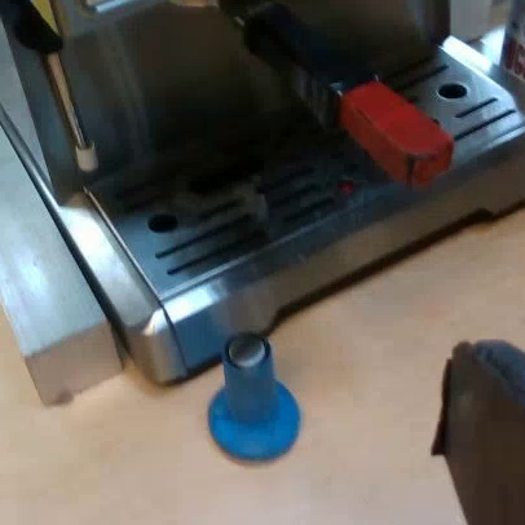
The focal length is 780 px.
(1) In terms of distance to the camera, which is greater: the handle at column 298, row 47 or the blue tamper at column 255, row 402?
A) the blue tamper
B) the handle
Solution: A
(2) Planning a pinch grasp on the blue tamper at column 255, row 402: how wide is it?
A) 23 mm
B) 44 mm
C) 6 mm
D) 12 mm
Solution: B
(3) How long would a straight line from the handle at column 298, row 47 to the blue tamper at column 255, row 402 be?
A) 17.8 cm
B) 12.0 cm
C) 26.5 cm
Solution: A
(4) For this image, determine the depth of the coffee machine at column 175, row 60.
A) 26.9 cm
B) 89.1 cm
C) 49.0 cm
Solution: C
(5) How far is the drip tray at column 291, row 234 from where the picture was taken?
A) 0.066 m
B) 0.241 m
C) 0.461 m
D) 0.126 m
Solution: C
